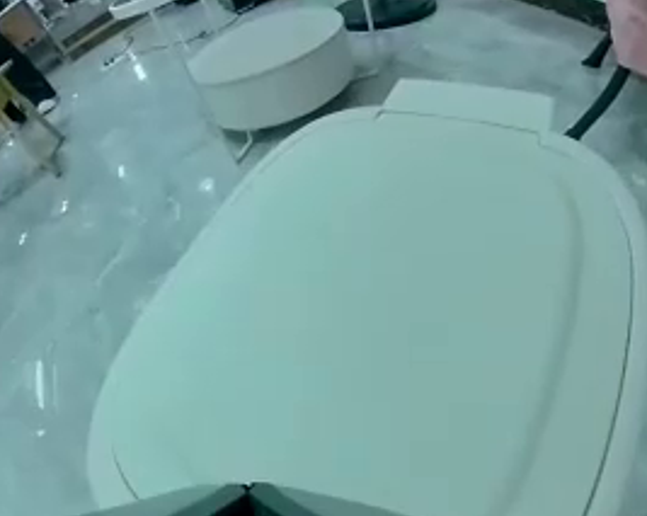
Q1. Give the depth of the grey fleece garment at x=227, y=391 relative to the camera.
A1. I can't answer that: there isn't a grey fleece garment in the photo.

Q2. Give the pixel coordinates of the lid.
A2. x=403, y=308

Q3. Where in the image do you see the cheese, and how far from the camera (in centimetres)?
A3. I can't find the cheese in this picture.

